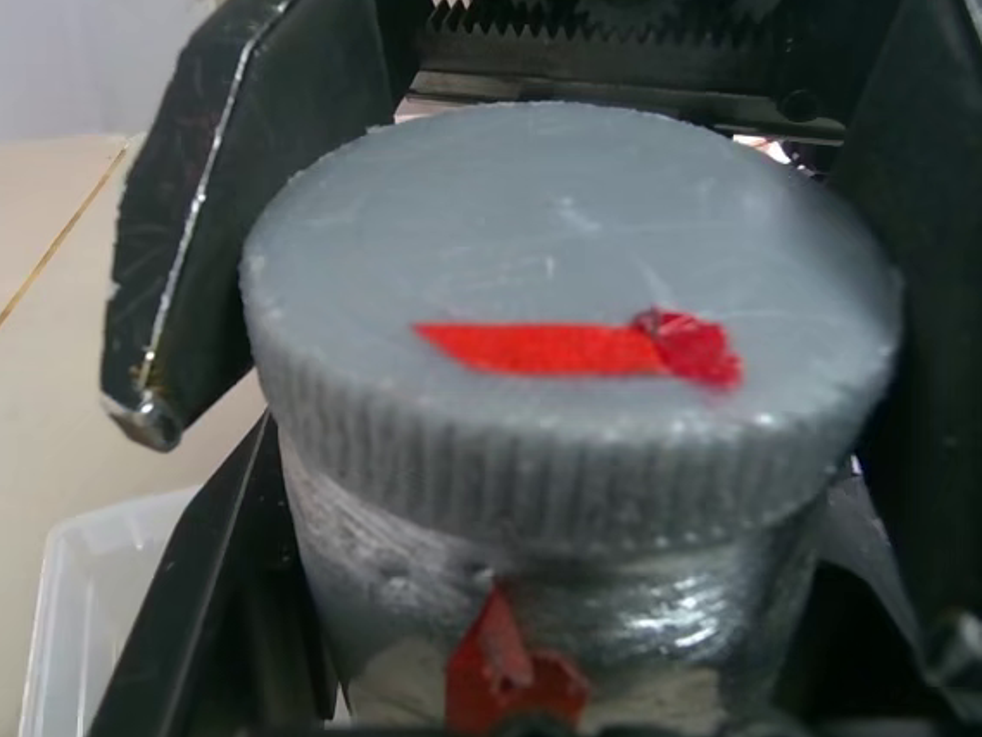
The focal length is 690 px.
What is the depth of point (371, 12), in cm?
7.9
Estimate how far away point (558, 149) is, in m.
0.065
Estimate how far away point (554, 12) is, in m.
0.093
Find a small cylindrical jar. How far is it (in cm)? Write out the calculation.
Location: (639, 511)
Edges: (272, 407), (860, 425)
Size in pixels = √((860 − 272)² + (425 − 407)²) = 588 px
Real size ≈ 4.6 cm
Distance from the camera = focal length × real size ÷ size in pixels = 690 × 4.6 ÷ 588 = 5.4 cm
